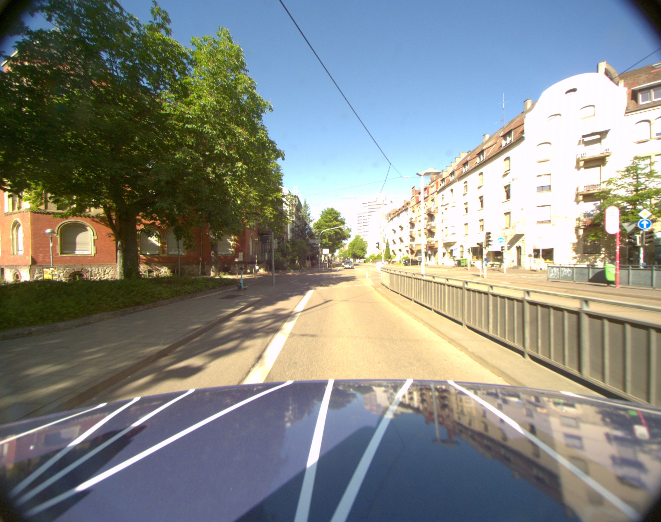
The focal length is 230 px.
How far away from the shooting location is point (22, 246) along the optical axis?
17595 mm

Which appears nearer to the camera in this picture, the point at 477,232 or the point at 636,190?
the point at 636,190

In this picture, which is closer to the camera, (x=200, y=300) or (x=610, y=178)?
(x=200, y=300)

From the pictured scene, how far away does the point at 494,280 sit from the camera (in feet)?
49.2

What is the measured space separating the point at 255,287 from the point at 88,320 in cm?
957

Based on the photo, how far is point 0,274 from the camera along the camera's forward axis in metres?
18.1

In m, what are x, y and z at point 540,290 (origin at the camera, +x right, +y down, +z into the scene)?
(9.83, 1.27, 10.95)

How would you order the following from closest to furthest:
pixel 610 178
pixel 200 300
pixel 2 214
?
pixel 200 300 → pixel 2 214 → pixel 610 178

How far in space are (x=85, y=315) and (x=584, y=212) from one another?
37643mm

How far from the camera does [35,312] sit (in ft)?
16.9

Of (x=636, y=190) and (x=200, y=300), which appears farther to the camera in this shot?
(x=636, y=190)

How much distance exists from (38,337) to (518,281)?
2024cm

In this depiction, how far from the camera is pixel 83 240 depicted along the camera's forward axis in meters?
18.4

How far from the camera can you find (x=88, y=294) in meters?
6.38

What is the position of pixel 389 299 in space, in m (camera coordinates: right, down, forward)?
(2.15, 1.35, 8.70)

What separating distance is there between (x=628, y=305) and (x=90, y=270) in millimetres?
30908

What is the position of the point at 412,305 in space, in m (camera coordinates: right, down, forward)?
(2.56, 1.31, 7.33)

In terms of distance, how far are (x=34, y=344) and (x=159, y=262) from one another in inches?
808

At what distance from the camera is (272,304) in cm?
916

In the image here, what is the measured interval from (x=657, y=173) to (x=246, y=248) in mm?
37086

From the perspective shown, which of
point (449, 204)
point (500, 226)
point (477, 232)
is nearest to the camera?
point (500, 226)

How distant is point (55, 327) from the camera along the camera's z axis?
4830mm

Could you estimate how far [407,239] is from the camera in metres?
67.1
